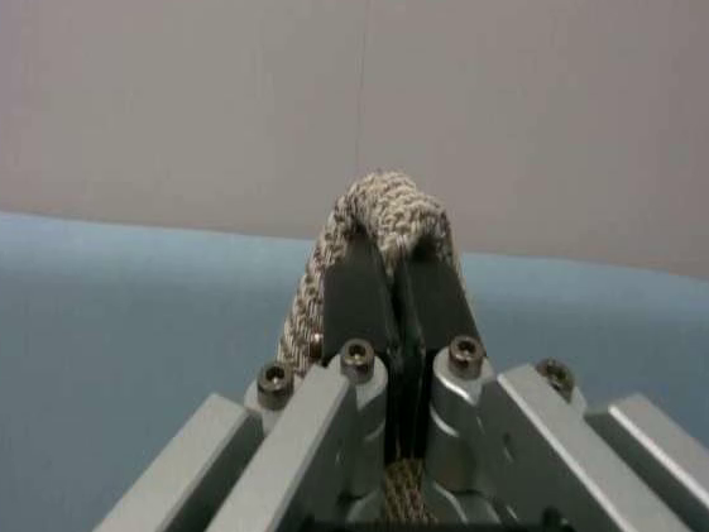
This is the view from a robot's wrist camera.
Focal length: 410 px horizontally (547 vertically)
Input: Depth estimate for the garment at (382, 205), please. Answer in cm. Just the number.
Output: 14
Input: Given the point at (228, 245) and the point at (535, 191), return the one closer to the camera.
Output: point at (228, 245)
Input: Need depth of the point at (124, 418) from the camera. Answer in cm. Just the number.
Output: 53
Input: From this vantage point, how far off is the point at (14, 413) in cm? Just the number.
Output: 52
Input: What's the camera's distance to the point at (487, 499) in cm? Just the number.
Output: 9
